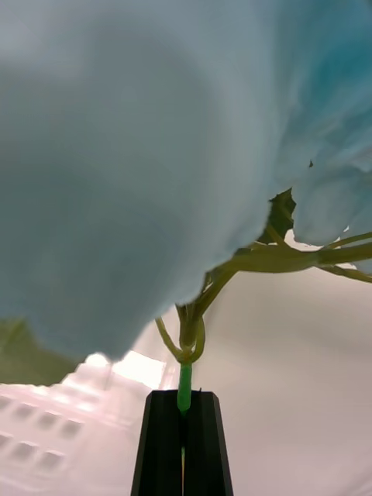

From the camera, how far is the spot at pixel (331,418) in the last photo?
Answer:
30.3 centimetres
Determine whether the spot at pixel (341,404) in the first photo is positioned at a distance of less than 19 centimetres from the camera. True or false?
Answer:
False
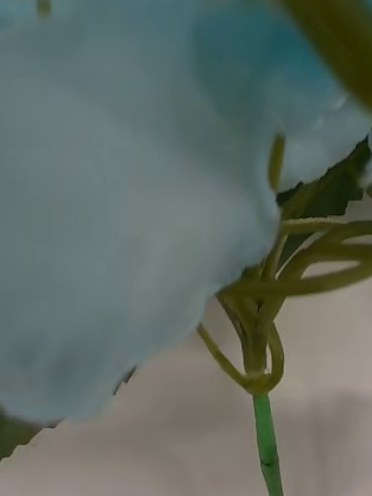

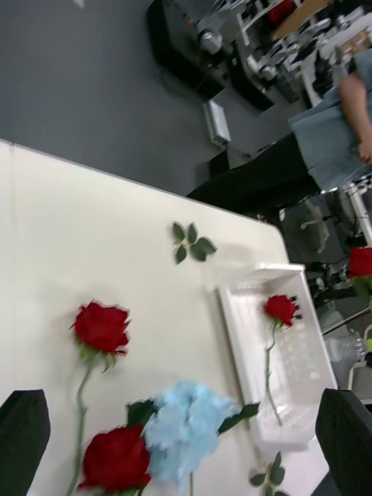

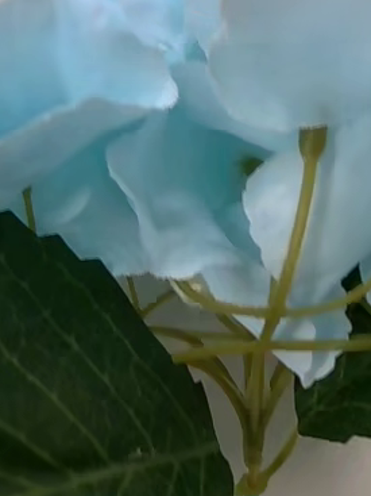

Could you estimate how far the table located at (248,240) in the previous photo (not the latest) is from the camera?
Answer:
90.2 centimetres
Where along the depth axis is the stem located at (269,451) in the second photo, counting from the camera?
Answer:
14.4 centimetres
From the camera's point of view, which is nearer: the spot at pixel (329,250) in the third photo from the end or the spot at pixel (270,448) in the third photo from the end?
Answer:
The spot at pixel (329,250) in the third photo from the end
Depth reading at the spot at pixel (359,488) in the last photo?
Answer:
13.4 centimetres
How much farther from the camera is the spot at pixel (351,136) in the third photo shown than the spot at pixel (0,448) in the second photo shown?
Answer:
97.0 centimetres
